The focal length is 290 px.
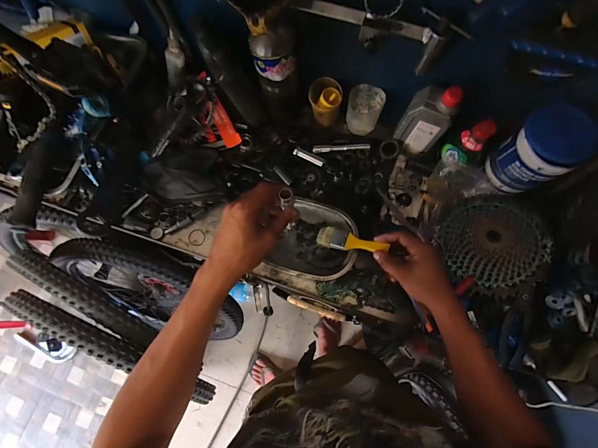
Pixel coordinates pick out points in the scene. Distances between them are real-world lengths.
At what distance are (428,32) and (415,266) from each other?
34.8cm

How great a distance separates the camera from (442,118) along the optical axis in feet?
1.67

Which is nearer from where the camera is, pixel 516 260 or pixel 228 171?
pixel 516 260

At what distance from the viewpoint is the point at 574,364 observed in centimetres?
46.9

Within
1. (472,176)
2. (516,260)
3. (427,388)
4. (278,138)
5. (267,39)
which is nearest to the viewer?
(267,39)

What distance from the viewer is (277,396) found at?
497mm

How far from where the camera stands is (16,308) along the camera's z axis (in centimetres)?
75.6

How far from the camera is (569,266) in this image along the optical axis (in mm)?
511

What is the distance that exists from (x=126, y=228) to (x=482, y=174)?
29.15 inches

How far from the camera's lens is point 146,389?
12.29 inches

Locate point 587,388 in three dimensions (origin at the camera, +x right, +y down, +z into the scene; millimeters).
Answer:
(484, 275, 482)

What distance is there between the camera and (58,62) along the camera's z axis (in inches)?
17.05

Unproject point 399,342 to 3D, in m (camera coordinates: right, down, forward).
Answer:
(0.361, 0.425, 1.032)

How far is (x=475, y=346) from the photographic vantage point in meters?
0.39

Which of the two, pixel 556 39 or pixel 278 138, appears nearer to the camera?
pixel 556 39

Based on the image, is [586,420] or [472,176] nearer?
[472,176]

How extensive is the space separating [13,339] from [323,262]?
1694mm

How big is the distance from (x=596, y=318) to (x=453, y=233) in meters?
0.25

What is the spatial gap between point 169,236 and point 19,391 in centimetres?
145.6

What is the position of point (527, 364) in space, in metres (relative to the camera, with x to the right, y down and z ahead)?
(0.405, 0.248, 0.509)

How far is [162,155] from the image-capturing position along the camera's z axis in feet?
2.01

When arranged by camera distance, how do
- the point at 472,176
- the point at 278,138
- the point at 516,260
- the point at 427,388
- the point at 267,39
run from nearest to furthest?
the point at 267,39, the point at 516,260, the point at 472,176, the point at 278,138, the point at 427,388

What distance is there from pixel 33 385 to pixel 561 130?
6.808 ft
